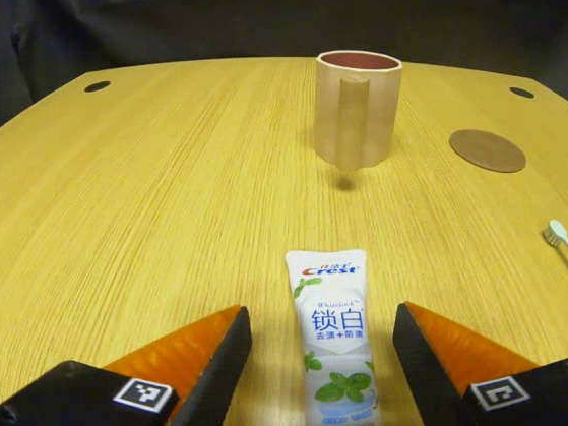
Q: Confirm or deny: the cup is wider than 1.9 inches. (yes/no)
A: Yes
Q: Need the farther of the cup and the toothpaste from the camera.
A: The cup
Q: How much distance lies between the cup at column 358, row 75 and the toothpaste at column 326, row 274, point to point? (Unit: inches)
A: About 6.4 inches
